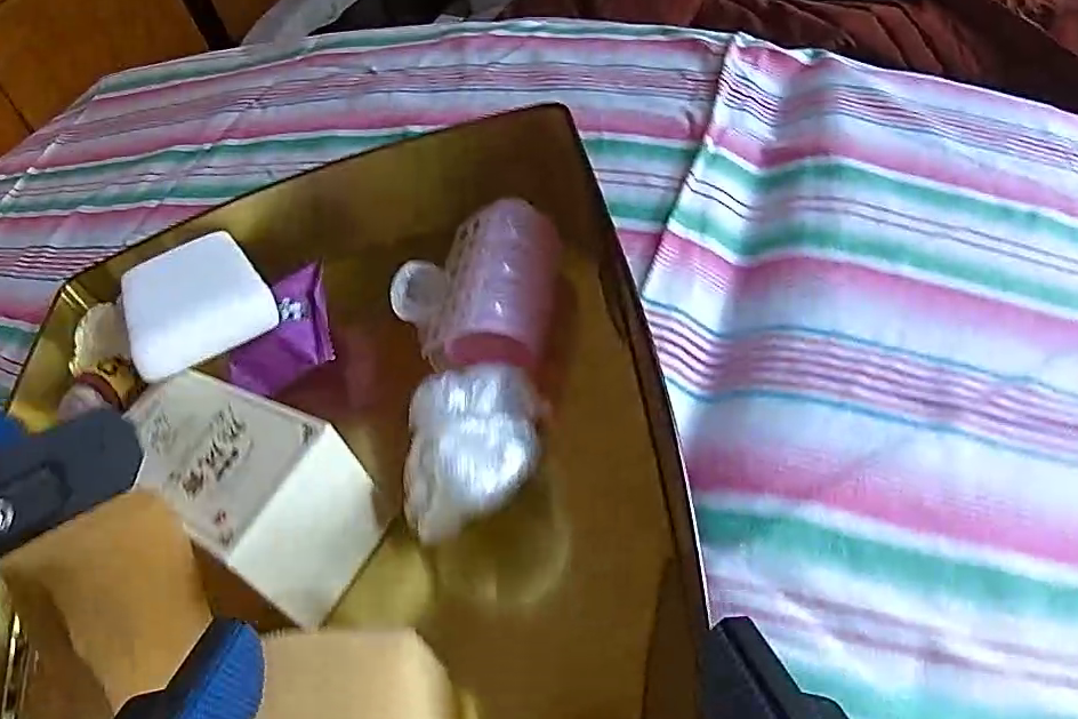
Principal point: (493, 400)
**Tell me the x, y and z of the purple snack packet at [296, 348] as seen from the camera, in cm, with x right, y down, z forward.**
(-7.2, -3.3, 27.0)

